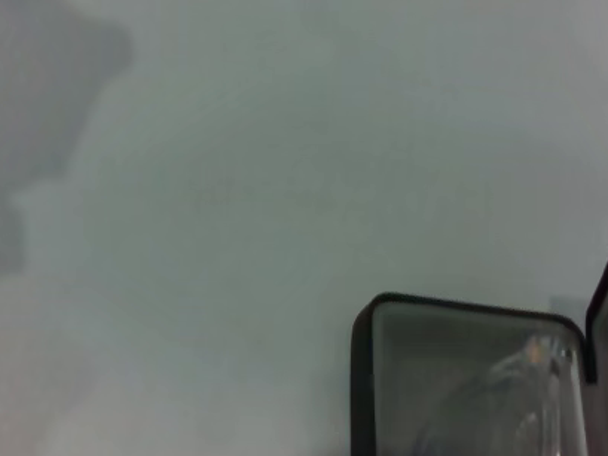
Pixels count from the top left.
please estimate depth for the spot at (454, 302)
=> approximately 263 millimetres
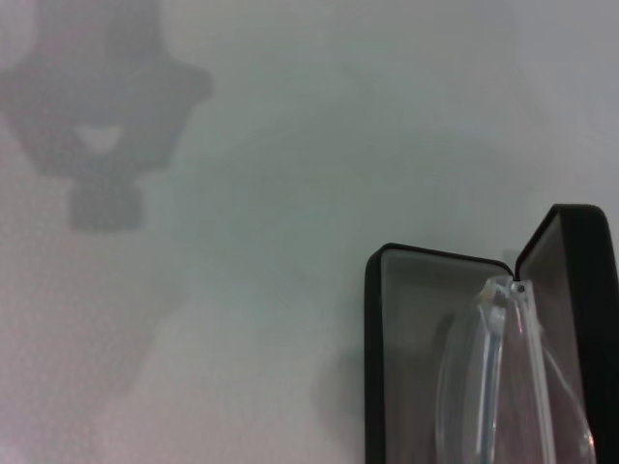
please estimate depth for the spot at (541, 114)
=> approximately 321 millimetres
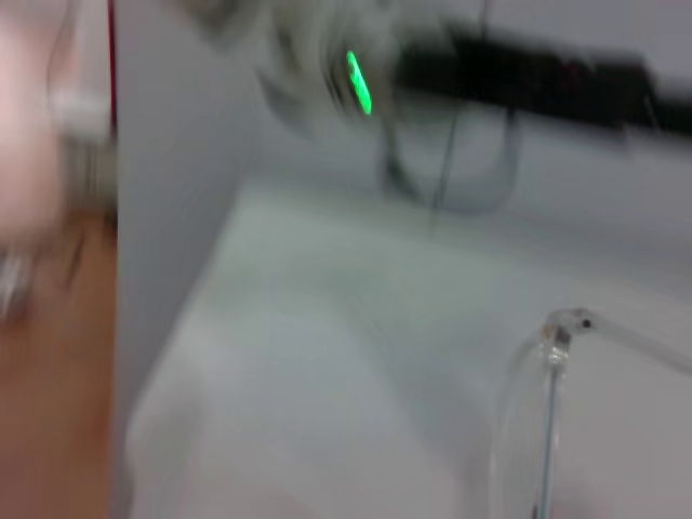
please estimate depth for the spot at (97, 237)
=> approximately 1996 millimetres
